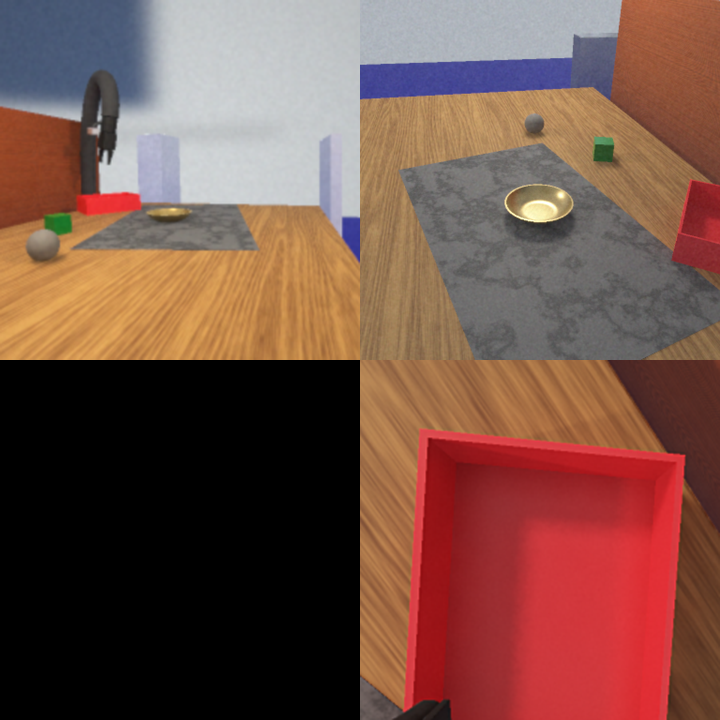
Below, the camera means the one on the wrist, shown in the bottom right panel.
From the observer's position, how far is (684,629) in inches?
10.75

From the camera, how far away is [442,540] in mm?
261

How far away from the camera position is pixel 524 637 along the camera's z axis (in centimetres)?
27.6

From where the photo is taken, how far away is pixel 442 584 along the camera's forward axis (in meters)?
0.265

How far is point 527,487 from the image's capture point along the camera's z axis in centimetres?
27.9

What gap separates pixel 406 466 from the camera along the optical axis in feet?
0.947

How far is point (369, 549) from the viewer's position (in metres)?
0.288
